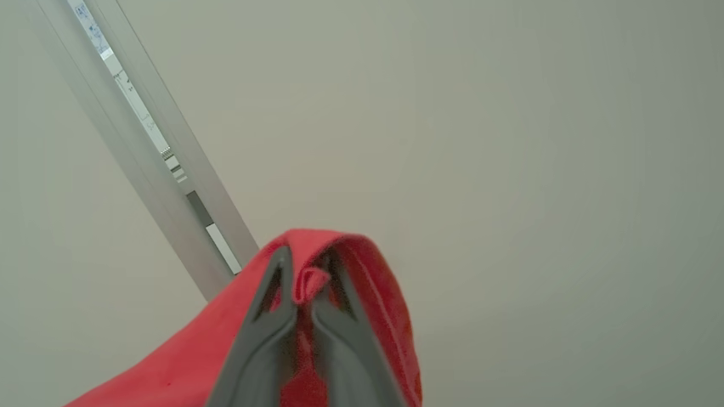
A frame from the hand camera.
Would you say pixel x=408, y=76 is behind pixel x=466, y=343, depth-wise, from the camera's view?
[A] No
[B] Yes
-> A
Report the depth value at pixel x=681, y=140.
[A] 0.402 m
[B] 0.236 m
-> A
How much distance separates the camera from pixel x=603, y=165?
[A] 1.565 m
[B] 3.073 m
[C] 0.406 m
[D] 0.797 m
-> C
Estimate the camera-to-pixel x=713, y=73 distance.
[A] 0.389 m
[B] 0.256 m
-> A
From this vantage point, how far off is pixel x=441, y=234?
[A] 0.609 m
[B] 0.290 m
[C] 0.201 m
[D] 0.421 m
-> D
